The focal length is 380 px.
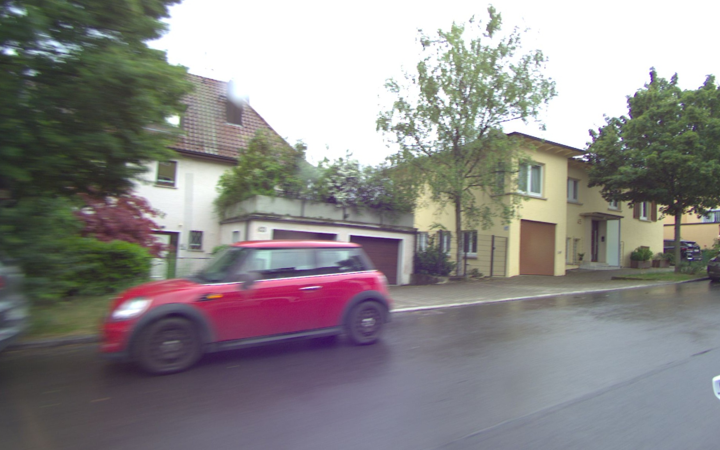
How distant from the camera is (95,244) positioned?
30.0ft

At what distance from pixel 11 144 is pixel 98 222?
4880 millimetres

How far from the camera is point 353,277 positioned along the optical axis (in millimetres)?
5273

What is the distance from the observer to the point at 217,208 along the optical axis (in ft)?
58.6

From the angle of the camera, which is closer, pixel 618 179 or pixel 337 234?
pixel 337 234

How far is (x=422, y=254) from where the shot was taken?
15.8 m

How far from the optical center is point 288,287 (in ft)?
15.5

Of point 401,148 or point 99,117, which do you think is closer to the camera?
point 99,117

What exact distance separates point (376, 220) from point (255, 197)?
15.9 feet

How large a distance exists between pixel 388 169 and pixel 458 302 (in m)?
7.68

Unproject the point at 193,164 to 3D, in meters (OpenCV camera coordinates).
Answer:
(-7.56, -2.64, 17.45)

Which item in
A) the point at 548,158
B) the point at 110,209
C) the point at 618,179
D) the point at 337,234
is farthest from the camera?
the point at 548,158

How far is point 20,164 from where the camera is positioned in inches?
235

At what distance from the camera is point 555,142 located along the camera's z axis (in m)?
16.9

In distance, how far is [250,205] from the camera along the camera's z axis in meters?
13.3

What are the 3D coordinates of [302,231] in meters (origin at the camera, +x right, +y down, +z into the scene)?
(-2.07, 0.24, 13.93)

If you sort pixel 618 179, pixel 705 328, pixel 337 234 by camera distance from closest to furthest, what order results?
pixel 705 328 → pixel 337 234 → pixel 618 179

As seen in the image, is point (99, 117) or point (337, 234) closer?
point (99, 117)

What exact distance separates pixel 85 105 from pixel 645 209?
27613 mm

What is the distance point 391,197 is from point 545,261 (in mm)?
8111

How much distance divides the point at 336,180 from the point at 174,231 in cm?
820

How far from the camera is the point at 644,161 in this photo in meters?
14.8

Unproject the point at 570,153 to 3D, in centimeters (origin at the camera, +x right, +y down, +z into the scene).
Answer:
(983, -323, 1800)
